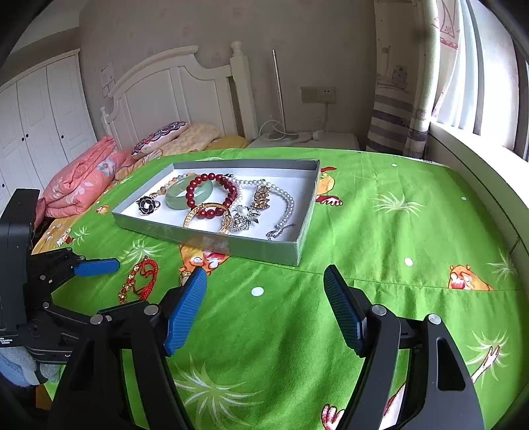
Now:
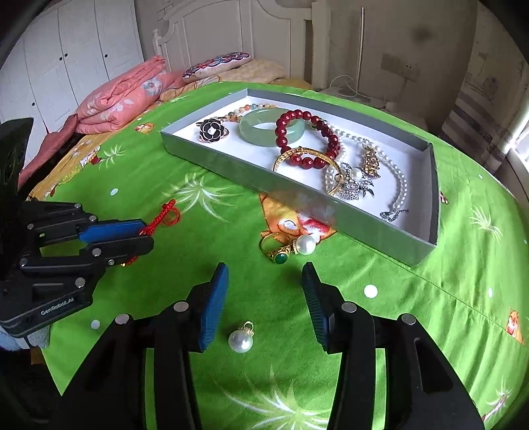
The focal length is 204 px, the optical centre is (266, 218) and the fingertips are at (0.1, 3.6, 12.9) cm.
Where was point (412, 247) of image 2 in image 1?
[292, 252]
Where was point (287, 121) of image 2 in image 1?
[194, 186]
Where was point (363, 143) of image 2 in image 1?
[260, 183]
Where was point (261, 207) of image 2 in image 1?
[180, 252]
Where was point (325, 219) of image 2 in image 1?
[222, 250]
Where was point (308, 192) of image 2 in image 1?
[208, 235]
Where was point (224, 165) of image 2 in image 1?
[156, 230]
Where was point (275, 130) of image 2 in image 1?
[186, 195]
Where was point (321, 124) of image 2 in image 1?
[222, 179]
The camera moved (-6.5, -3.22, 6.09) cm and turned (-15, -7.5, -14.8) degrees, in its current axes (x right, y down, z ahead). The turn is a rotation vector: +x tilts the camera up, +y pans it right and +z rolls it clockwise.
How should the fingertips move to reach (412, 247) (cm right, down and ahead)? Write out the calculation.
Match in image 1: (292, 252)
Lens distortion: too large to triangulate
Depth ≈ 11.0 cm
Right of the camera ≈ 9.8 cm
Down from the camera ≈ 1.9 cm
From the fingertips = (right, down, depth) - fingertips = (9.8, 1.9, 11.0) - (0.1, 3.6, 12.9) = (9.7, -1.7, -1.9) cm
Between the fingers? no
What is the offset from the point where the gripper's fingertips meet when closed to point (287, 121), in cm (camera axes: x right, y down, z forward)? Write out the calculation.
Match in image 1: (194, 186)
Lens distortion: too large to triangulate
Depth ≈ 19.8 cm
Right of the camera ≈ 2.3 cm
Down from the camera ≈ -10.3 cm
From the fingertips = (right, down, depth) - fingertips = (2.3, -10.3, 19.8) - (0.1, 3.6, 12.9) = (2.2, -13.9, 6.9) cm
Between the fingers? no
